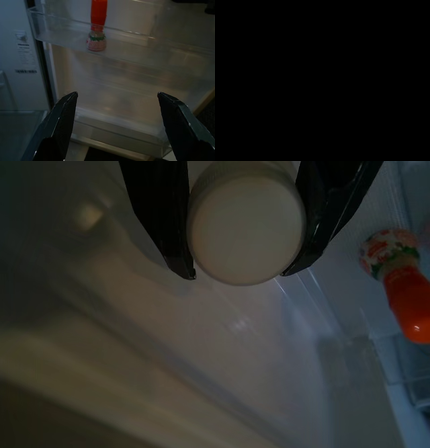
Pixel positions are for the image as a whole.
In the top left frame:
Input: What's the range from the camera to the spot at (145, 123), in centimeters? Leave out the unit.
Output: 49.6
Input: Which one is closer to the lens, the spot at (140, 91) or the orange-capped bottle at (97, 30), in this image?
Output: orange-capped bottle at (97, 30)
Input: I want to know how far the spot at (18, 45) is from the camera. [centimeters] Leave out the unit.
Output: 38.5
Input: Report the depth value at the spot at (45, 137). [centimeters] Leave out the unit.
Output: 6.1
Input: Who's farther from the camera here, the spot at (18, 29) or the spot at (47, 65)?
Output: spot at (47, 65)
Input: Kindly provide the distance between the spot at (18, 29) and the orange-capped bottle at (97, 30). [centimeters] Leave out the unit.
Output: 25.5
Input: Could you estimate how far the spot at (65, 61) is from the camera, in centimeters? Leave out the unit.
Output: 42.1
